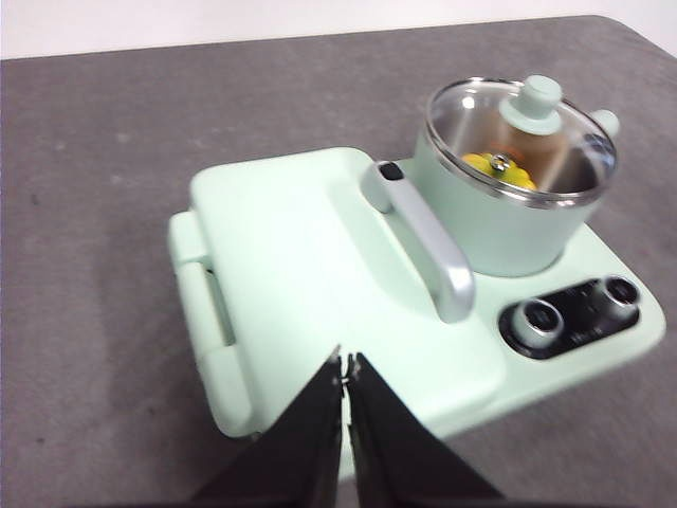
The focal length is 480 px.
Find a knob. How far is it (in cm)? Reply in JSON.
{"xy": [536, 320], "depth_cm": 36.2}
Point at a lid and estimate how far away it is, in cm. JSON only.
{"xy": [511, 137], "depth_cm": 39.1}
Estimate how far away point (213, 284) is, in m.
0.349
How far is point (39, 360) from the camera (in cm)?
36.8
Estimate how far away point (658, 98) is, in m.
0.785
